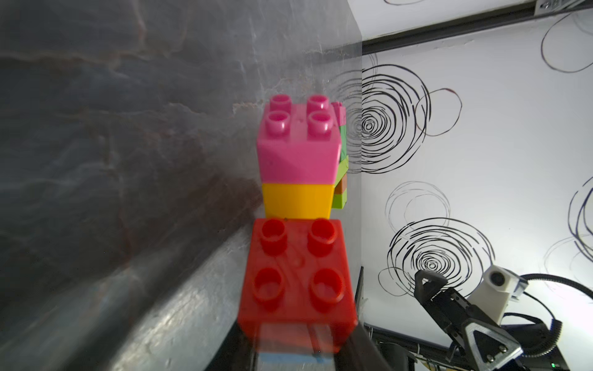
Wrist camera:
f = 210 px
### Where do I need to move, side to side and up and down, to be pointing at the small pink brick near (318, 102)? (in millimetres) Leave out the unit. Positive means right and up.
(+10, +78)

### Work out how far the gripper fingertips are from the yellow brick near (301, 196). (in millimetres) Leave out the unit.
47

### would 80 millimeters of forward travel leave the gripper short of the small pink brick near (318, 102)
Answer yes or no.
No

